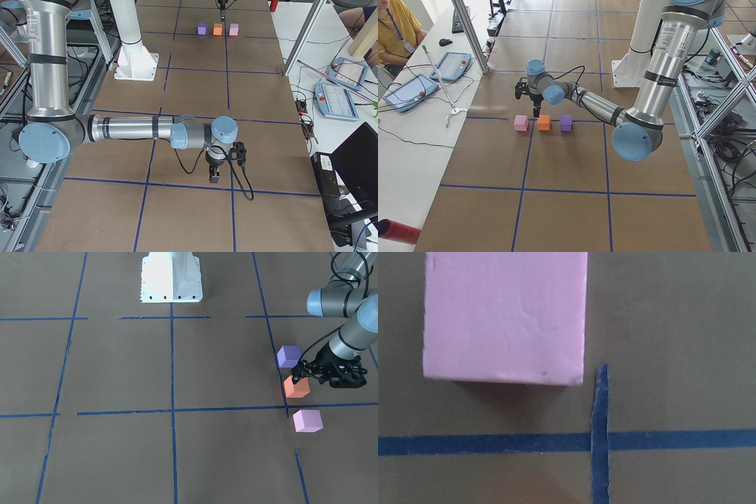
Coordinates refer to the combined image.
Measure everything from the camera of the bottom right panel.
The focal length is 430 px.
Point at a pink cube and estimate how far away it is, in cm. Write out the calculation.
Pixel: (506, 300)
Opposite edges: (424, 298), (585, 305)
Size in the image = √((585 − 424)² + (305 − 298)²) = 161 px
True size ≈ 6.2 cm
Distance from the camera = focal length × true size / size in the image = 430 × 6.2 / 161 = 16.6 cm
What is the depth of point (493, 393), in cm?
22.4
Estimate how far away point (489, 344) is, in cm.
16.6
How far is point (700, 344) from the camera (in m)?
0.234
